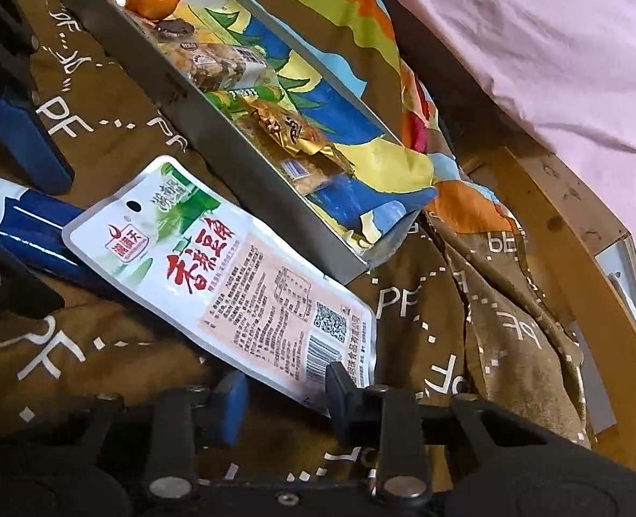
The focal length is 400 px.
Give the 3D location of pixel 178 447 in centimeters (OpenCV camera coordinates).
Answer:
(-2.5, 3.4, 6.4)

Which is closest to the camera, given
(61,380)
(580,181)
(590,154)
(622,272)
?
(61,380)

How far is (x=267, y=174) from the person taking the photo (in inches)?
8.91

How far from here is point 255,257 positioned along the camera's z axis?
0.597 feet

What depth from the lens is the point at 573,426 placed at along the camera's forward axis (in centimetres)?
17.6

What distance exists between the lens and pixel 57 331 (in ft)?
0.378

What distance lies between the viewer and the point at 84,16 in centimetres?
23.3

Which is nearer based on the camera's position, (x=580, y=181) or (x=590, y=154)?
(x=580, y=181)

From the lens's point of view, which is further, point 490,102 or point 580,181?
point 490,102

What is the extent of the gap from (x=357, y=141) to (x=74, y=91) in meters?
0.309

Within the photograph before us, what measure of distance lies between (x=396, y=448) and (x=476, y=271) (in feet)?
0.950

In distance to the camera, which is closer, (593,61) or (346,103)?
(346,103)

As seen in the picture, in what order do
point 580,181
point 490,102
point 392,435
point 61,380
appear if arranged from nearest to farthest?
point 392,435 < point 61,380 < point 580,181 < point 490,102

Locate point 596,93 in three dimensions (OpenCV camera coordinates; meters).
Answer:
(0.527, -0.313, 0.570)

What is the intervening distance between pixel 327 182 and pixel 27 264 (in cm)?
21.9

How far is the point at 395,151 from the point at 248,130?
0.219 meters

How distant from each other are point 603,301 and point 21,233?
46.1cm

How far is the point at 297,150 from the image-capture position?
0.256 meters

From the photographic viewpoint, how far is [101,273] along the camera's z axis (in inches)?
5.31

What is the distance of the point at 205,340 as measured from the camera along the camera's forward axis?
144 mm

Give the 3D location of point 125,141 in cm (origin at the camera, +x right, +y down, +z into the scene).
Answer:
(-10.4, -6.6, 19.5)

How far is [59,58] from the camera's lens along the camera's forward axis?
0.190 metres

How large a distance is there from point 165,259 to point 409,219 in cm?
21.6
